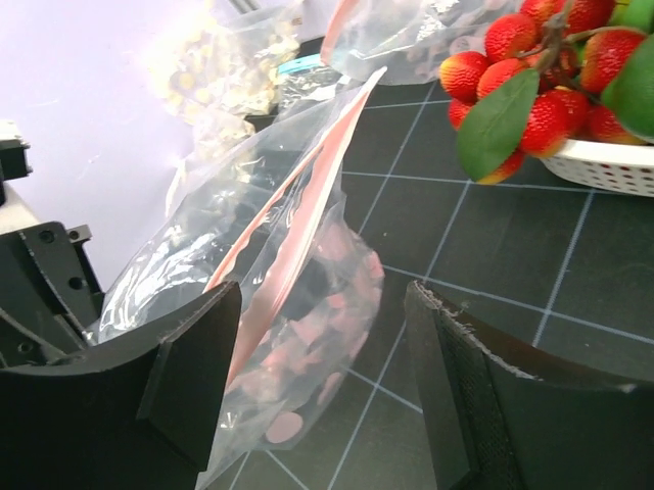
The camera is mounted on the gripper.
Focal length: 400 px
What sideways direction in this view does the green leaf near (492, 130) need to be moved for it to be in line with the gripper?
left
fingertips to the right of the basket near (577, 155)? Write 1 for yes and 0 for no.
0
